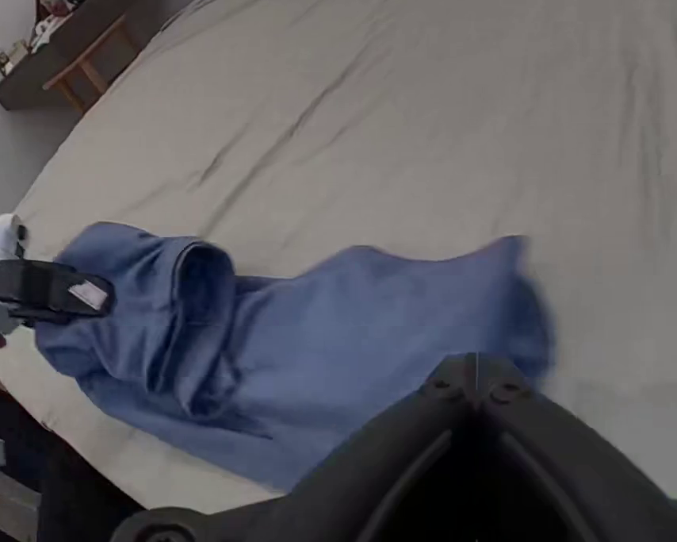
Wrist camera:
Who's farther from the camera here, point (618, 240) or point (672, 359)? point (618, 240)
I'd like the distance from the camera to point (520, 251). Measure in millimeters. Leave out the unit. 292
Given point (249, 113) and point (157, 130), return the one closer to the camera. point (249, 113)
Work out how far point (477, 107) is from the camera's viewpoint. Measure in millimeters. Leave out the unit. 394
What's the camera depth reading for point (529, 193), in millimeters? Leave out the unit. 317
